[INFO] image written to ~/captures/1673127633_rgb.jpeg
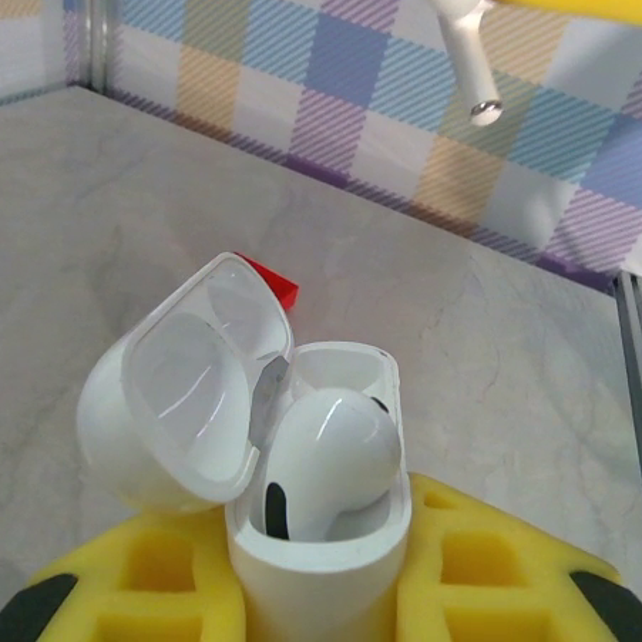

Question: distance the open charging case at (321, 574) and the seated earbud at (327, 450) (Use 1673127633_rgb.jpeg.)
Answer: 0.012 m

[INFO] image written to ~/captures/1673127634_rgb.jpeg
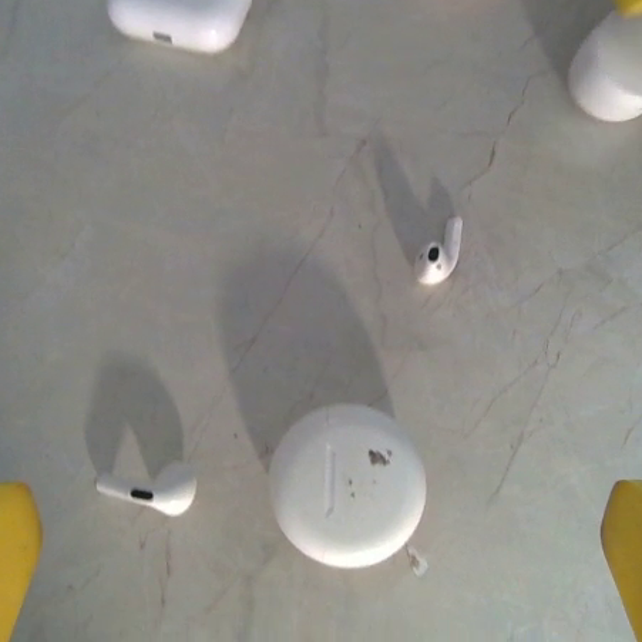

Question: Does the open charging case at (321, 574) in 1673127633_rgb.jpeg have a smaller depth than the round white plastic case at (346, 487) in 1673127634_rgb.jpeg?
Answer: Yes

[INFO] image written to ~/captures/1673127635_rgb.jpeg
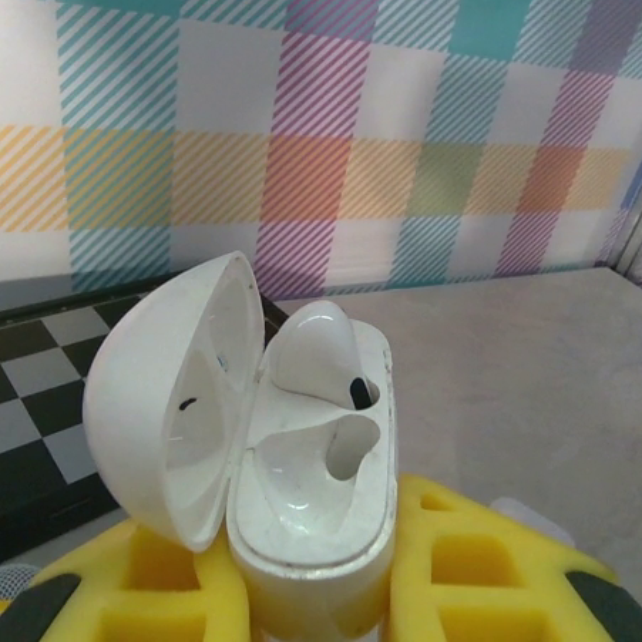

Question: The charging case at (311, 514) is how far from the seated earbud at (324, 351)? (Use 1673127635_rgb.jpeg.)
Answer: 0.022 m

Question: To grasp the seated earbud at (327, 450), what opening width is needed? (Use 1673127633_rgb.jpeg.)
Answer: 0.015 m

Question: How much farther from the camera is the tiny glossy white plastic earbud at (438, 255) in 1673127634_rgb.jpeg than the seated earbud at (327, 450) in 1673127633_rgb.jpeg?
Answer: 0.143 m

